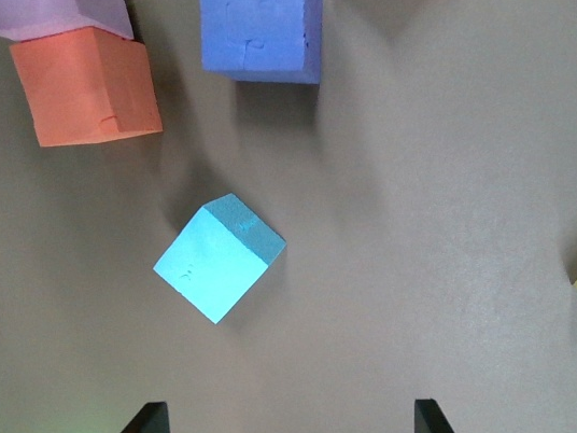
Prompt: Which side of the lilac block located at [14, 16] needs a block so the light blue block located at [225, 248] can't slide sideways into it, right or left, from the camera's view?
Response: right

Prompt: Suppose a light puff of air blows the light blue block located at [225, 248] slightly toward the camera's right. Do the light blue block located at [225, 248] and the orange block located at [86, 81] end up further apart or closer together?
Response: further apart

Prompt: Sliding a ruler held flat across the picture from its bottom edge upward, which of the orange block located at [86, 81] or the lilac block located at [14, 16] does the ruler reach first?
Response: the orange block

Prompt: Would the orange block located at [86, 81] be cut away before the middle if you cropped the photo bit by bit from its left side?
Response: yes

